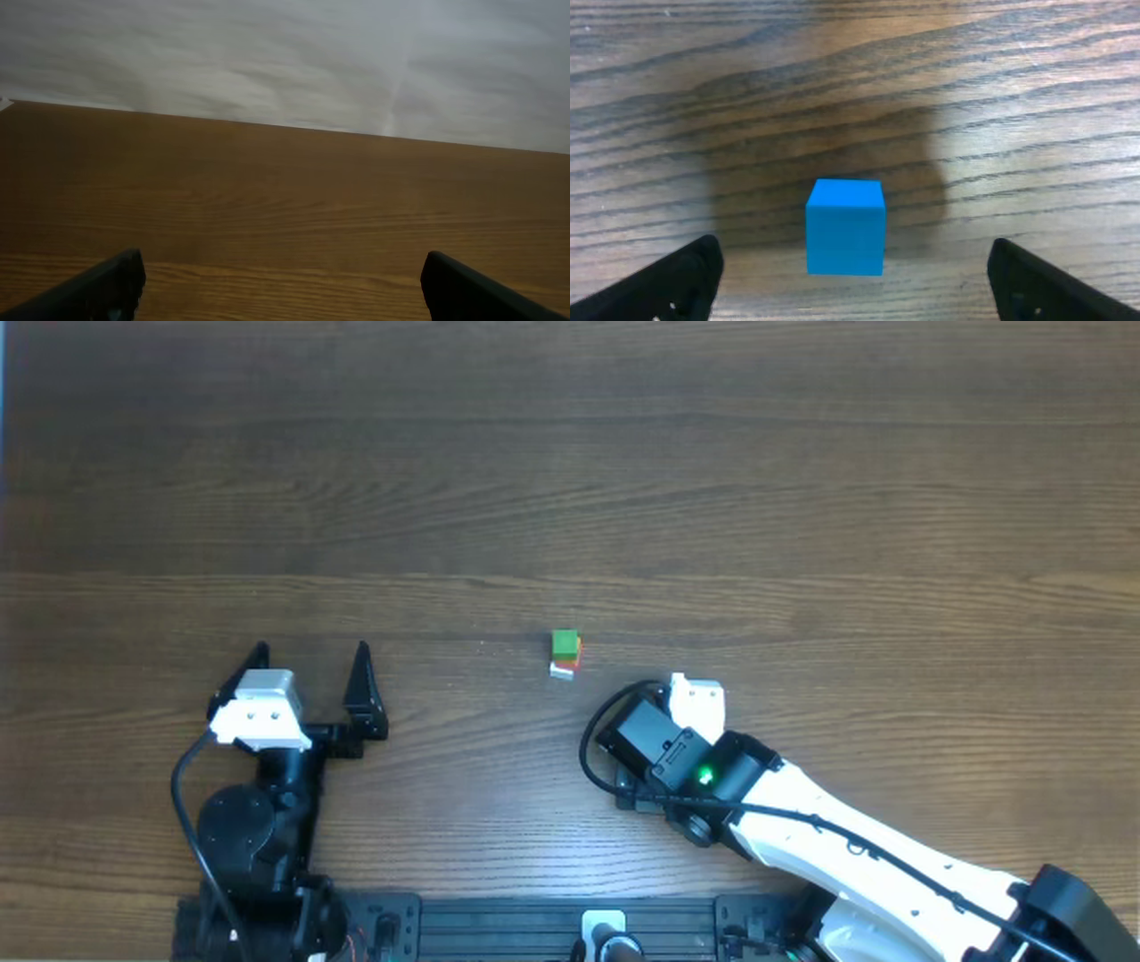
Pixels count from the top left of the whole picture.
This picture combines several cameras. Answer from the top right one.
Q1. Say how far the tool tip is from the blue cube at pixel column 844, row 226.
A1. ~0.012 meters

